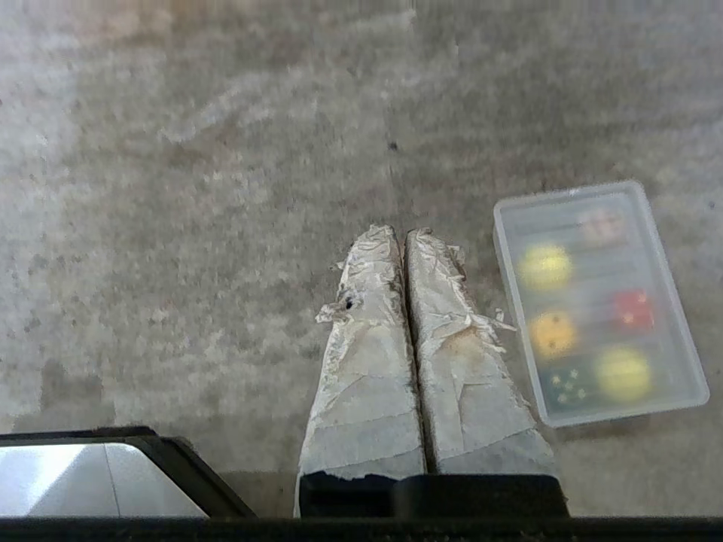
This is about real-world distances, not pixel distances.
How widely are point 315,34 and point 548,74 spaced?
1.225ft

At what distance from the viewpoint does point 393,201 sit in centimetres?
69.6

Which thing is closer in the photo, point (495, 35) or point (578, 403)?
point (578, 403)

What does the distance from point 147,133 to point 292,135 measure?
236mm

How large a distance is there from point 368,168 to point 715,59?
53.9 centimetres

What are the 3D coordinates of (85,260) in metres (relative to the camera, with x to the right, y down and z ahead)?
(-0.410, -0.015, 0.716)

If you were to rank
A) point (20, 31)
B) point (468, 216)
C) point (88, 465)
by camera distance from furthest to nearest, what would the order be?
point (20, 31), point (468, 216), point (88, 465)

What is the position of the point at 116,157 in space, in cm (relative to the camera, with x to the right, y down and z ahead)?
(-38.6, -17.8, 75.9)

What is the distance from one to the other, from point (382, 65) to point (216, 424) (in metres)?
0.584

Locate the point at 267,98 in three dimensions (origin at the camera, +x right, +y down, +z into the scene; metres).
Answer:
(-0.148, -0.272, 0.763)

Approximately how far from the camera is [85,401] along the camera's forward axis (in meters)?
0.659

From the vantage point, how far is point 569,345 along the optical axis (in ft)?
1.880

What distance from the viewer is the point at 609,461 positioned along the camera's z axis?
58.6cm

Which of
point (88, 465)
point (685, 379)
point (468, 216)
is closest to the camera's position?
point (88, 465)

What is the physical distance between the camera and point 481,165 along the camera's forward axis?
0.699m

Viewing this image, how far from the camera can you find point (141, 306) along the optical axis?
688mm

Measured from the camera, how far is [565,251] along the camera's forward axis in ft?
1.964

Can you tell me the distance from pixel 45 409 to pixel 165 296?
222 mm

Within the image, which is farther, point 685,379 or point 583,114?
point 583,114

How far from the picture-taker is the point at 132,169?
0.750 meters

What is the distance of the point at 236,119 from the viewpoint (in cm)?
75.8

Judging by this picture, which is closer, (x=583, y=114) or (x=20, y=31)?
(x=583, y=114)

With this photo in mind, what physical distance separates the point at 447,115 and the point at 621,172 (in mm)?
258
